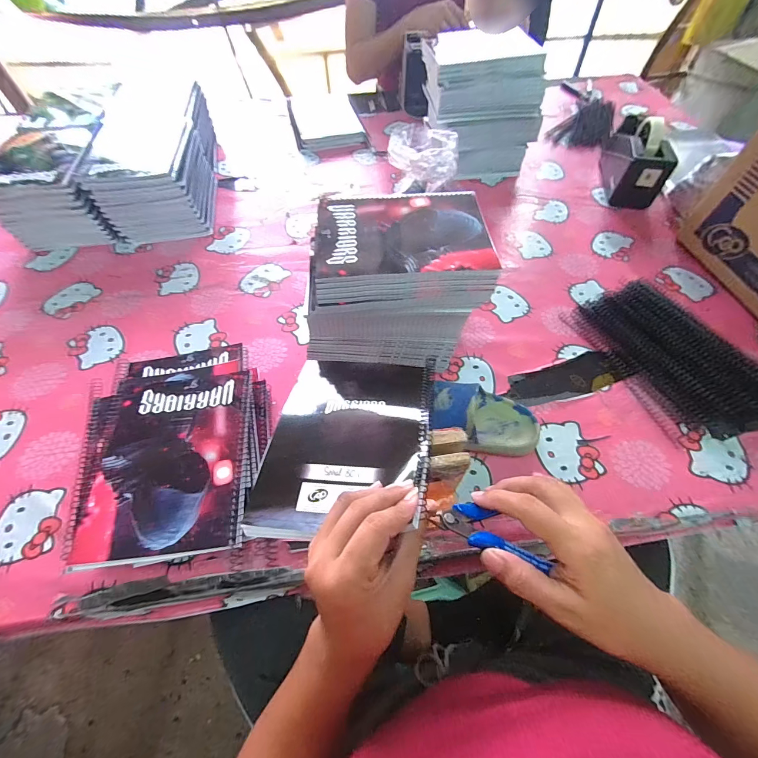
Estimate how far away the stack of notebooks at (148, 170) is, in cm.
70.7
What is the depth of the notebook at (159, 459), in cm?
37.4
